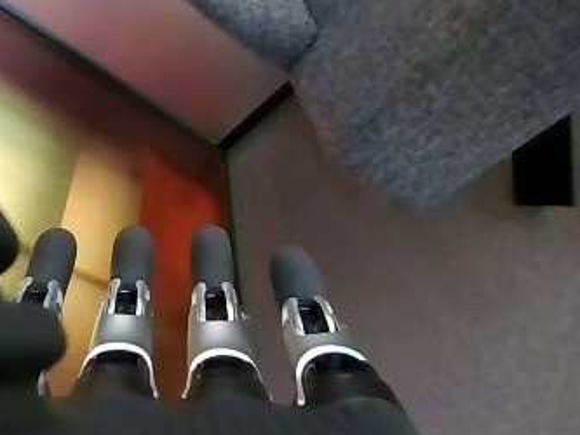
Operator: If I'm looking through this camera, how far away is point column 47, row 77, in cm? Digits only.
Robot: 112.8
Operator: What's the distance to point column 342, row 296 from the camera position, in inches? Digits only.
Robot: 40.2
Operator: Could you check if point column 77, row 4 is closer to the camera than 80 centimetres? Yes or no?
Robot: No
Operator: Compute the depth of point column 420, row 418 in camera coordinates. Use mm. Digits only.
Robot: 855
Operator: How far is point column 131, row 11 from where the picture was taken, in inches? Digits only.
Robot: 48.8
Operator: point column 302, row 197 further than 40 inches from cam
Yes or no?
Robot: Yes
